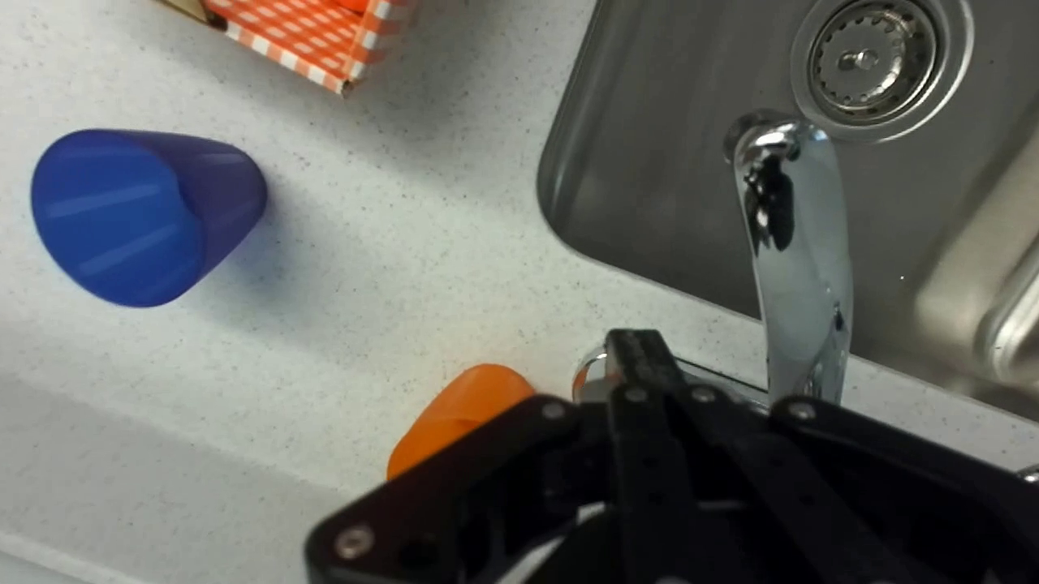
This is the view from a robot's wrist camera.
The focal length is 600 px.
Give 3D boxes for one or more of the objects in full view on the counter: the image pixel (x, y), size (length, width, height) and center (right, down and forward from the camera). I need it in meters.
blue plastic cup: [135, 218], [0.076, 0.076, 0.079], [-0.167, -0.042, 0.292] m

